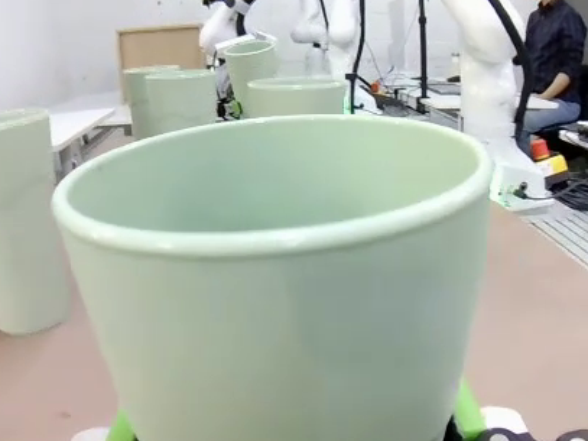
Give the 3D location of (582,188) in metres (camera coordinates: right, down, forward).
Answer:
(0.652, -0.075, 1.056)

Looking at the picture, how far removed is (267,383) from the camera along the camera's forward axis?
2.83 inches

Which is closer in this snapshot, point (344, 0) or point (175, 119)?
point (175, 119)

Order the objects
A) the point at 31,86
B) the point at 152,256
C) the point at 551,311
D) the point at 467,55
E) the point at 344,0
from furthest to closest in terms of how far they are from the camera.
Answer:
1. the point at 31,86
2. the point at 344,0
3. the point at 467,55
4. the point at 551,311
5. the point at 152,256

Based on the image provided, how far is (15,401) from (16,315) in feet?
0.29

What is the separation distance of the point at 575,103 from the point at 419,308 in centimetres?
294.3

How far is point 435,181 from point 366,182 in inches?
0.80

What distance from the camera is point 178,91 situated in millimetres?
589

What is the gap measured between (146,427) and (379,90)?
270.8 cm

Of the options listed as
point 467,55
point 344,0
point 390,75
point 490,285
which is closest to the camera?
point 490,285

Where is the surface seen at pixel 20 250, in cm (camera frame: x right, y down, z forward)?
(-19.7, 2.1, 34.2)

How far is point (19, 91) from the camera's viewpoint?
8.104 ft

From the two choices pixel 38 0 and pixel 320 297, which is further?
pixel 38 0

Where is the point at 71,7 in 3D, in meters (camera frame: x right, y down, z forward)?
(-1.520, -1.484, 3.186)

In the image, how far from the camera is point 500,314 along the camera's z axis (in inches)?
14.99

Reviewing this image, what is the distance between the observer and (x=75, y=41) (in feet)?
10.70

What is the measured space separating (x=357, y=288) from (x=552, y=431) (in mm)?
257

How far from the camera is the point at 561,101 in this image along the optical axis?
8.215 ft

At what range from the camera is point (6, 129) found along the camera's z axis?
0.31m

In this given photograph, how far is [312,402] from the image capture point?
2.91 inches

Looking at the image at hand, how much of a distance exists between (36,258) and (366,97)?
196.6 cm

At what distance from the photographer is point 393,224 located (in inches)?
2.59

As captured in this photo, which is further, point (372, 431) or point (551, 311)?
point (551, 311)
